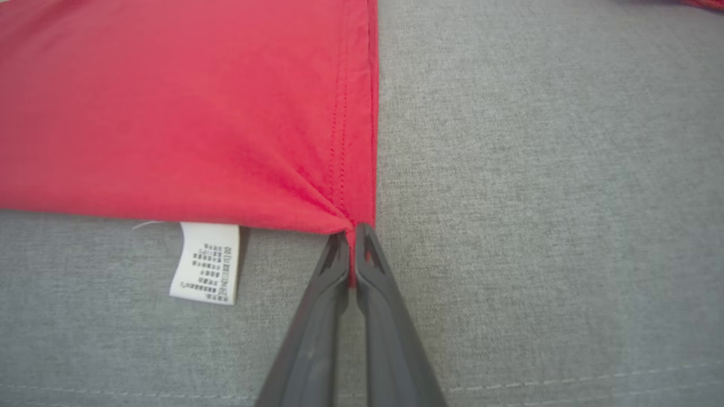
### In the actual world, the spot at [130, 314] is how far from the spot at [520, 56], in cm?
approximately 23.0 centimeters

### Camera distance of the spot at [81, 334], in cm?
approximately 11.4 centimeters

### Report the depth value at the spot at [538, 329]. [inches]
approximately 4.4 inches

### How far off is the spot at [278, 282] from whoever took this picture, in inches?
approximately 4.5 inches

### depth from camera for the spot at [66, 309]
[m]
approximately 0.118 meters

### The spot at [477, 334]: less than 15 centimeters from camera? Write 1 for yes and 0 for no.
1

